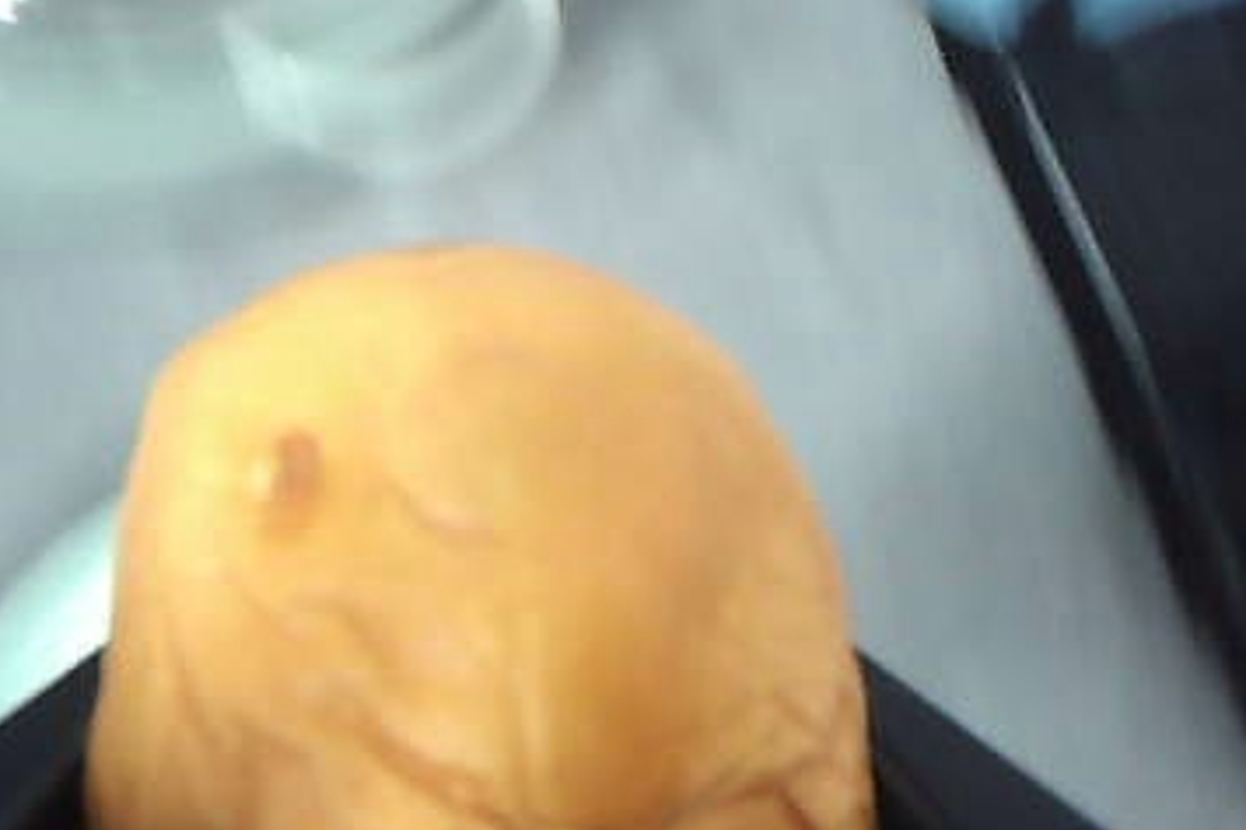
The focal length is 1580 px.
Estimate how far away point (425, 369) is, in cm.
9.1
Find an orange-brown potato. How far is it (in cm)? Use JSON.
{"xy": [481, 786], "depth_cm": 7.9}
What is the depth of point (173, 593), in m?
0.090
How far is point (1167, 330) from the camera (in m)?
0.437
